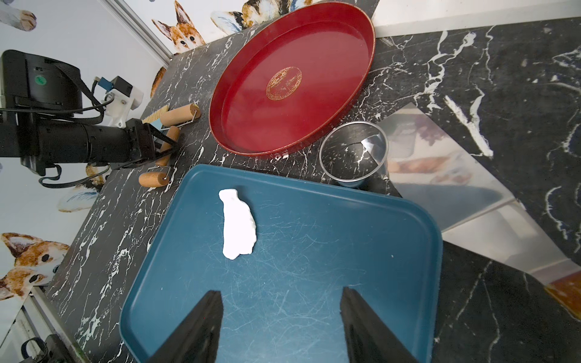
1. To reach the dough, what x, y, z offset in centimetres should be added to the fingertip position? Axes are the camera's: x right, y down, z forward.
-5.8, -0.3, 18.0
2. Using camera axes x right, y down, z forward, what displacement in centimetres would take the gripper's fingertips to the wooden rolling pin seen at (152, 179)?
-26.1, -5.9, 31.3
